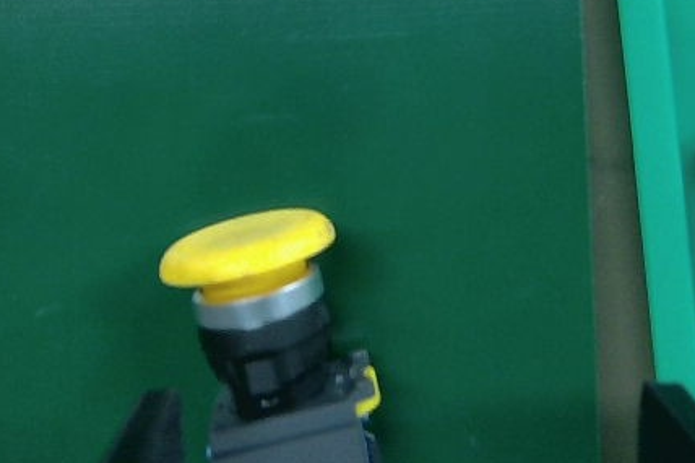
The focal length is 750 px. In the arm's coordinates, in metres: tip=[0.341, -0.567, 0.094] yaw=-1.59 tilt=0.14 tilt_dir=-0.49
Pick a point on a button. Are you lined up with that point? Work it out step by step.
Button: pixel (254, 286)
Where the gripper would land: (396, 378)
Gap right in the image: about -0.032 m
Gap up in the image: about 0.027 m
Image right, in the arm's axes = (cos(yaw), sin(yaw)) = (cos(-1.59), sin(-1.59)) = (-0.019, -1.000)
Image up, in the arm's axes = (-sin(yaw), cos(yaw)) = (1.000, -0.019)
Move = gap right * image right + gap up * image up = -0.032 * (-0.019, -1.000) + 0.027 * (1.000, -0.019) = (0.028, 0.031) m
Target = tip + move = (0.341, -0.567) + (0.028, 0.031) = (0.369, -0.536) m
Length of the move = sqrt(0.028^2 + 0.031^2) = 0.042 m
Lined up (within 0.02 m)? 0.042 >= 0.02, so no
